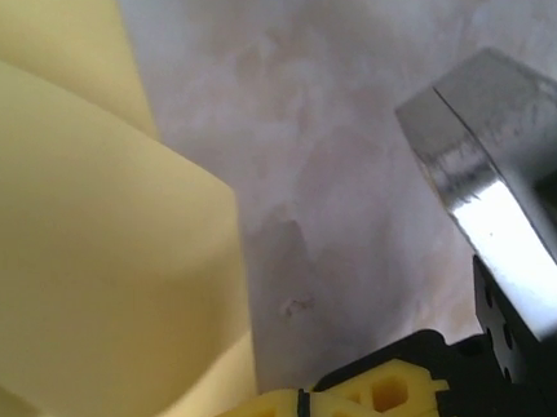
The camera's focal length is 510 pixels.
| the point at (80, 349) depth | 3.9 inches |
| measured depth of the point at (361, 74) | 6.2 inches |
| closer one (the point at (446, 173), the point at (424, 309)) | the point at (446, 173) |
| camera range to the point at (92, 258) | 3.9 inches |
